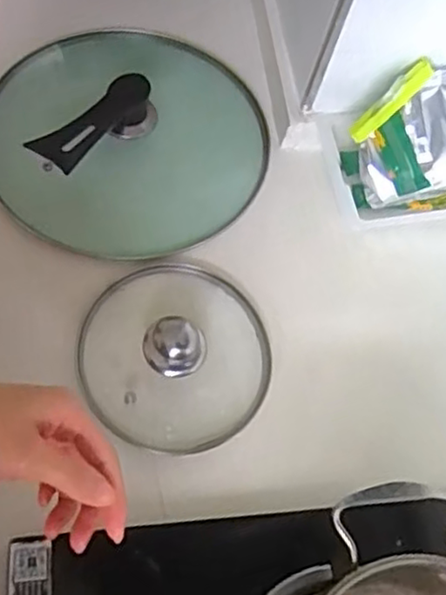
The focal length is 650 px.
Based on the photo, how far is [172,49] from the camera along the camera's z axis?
76.9 centimetres

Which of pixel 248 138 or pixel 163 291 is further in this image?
pixel 248 138

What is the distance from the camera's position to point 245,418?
0.595 meters

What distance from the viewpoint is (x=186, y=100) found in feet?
2.580

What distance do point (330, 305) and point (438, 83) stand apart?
25.5 centimetres

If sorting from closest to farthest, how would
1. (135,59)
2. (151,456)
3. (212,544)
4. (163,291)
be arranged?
(151,456)
(163,291)
(135,59)
(212,544)

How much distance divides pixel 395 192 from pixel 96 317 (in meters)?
0.330

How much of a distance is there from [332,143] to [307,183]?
7.2 cm

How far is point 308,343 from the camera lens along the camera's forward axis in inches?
24.98

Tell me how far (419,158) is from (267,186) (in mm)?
157

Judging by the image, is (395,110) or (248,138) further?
(248,138)

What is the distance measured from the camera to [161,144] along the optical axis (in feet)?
2.631

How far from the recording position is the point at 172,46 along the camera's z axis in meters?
0.769

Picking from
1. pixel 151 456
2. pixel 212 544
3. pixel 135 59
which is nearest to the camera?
pixel 151 456

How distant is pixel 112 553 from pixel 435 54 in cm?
87.4

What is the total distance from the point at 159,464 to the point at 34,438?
224 mm

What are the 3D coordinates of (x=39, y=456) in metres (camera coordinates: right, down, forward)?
(-0.097, 0.083, 0.354)

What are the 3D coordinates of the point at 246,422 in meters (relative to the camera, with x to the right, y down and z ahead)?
(0.019, 0.106, 0.595)

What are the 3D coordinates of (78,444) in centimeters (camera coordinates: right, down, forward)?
(-8.2, 8.1, 37.8)

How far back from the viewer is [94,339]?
58.5 cm

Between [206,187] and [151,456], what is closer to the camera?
[151,456]

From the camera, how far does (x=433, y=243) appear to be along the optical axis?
2.195 ft

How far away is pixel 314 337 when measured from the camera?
638 millimetres
